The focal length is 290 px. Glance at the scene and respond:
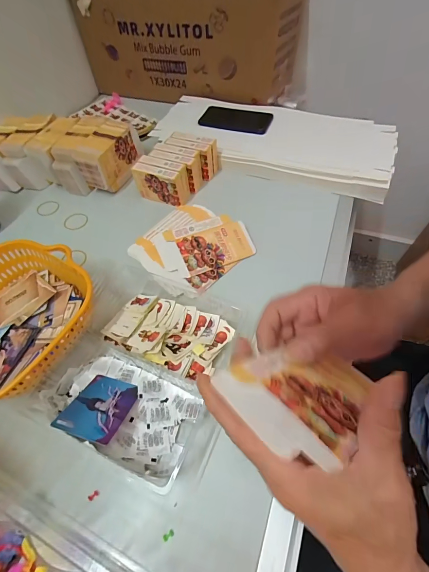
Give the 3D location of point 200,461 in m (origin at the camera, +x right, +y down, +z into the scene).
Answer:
(-0.016, 0.194, 0.324)

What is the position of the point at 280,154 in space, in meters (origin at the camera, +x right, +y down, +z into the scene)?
(0.166, -0.327, 0.729)

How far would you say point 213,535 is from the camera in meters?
0.280

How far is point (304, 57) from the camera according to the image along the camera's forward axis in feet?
3.138

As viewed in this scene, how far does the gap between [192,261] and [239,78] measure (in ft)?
1.958

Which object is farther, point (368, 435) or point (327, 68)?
point (327, 68)

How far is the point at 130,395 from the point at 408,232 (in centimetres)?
131.9

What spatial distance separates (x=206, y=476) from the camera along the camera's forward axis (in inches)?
12.39

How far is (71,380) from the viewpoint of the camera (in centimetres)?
36.5

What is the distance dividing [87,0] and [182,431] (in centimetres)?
94.7

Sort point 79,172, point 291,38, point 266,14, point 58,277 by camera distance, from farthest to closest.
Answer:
1. point 291,38
2. point 266,14
3. point 79,172
4. point 58,277

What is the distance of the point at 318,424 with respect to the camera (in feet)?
0.582

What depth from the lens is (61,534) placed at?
0.956ft

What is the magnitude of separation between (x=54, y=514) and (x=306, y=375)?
0.984 feet

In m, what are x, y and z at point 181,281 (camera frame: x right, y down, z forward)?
(-0.050, -0.007, 0.443)

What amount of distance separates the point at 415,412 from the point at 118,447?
334 millimetres

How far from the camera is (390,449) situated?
0.164m

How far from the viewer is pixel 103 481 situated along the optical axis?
322 mm

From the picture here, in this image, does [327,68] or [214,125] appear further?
[327,68]

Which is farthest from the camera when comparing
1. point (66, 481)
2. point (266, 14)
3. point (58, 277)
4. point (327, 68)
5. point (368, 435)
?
point (327, 68)

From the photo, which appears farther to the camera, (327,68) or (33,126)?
(327,68)

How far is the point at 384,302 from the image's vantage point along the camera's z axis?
9.57 inches

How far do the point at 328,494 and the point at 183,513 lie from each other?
0.197m
